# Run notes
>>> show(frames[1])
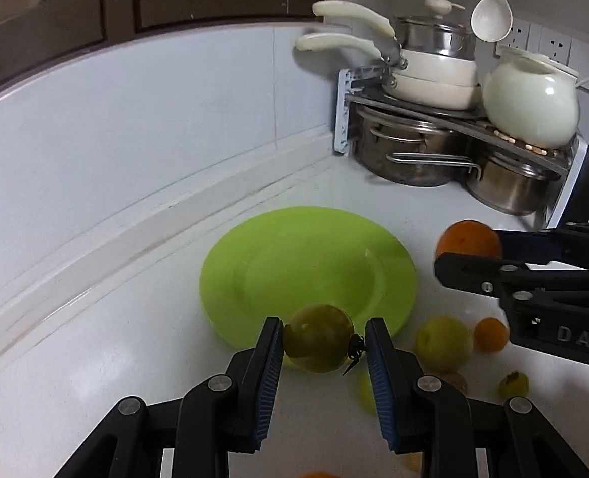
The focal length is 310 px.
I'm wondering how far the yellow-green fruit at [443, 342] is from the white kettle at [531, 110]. 320 mm
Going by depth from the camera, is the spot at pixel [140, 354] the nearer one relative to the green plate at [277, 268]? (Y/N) Y
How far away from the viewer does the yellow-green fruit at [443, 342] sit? 208 mm
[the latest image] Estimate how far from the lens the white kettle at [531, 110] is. 284 mm
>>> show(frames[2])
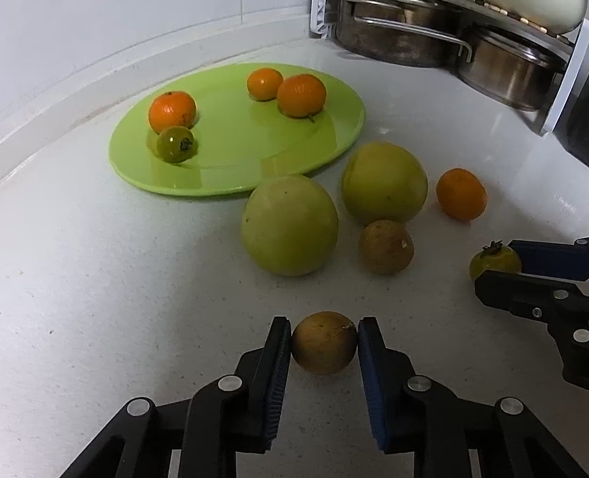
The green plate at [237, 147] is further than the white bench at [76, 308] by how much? 81 mm
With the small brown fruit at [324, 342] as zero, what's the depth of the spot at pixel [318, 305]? 41 mm
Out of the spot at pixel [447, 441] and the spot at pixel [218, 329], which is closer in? The spot at pixel [447, 441]
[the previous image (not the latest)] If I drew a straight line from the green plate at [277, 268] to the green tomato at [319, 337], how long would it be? 226 mm
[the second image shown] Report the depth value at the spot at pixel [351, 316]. 146 mm
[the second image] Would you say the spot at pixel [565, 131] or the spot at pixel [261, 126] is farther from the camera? The spot at pixel [565, 131]
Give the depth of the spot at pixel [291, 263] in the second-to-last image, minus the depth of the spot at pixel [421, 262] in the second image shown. 173 mm
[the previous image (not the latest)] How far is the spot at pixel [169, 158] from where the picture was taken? 355 mm
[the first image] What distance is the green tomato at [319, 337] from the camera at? 108 mm
